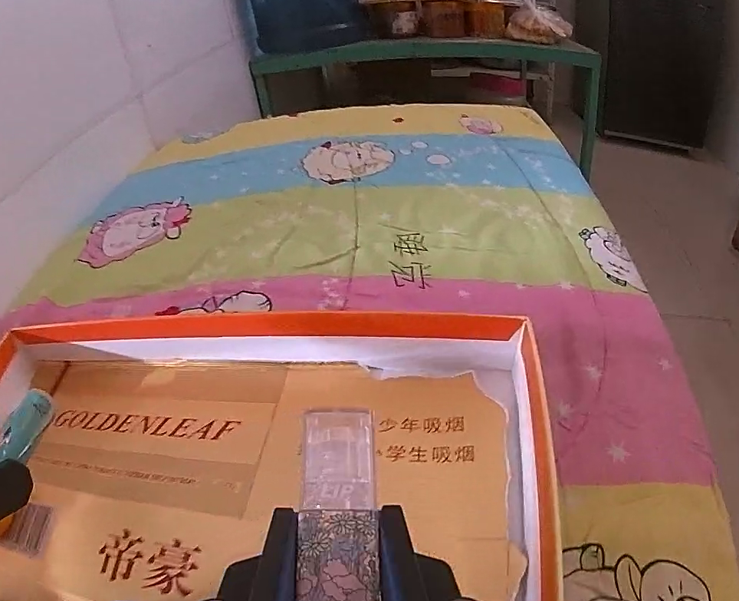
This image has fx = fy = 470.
What distance is pixel (142, 599) from the camera at? (Unit: cm) 13.7
Depth of pixel (77, 206) from the viewer? (Unit: cm) 44.7
Could you estimate how far pixel (382, 53) is from the camera? (Unit: cm) 98.7
What's the camera's distance to pixel (580, 510)? (Unit: cm) 15.9
I want to know how far pixel (542, 201) is from the camera. (Unit: cm) 34.8
Of pixel (280, 526) and pixel (338, 127), which has the smaller depth? pixel (280, 526)
